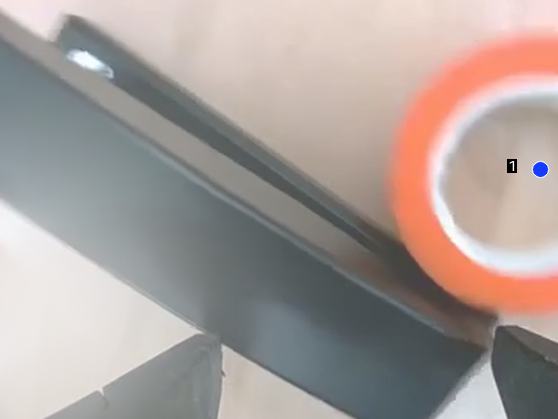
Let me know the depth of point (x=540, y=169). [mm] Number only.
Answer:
130
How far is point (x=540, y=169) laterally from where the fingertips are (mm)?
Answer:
right by 50
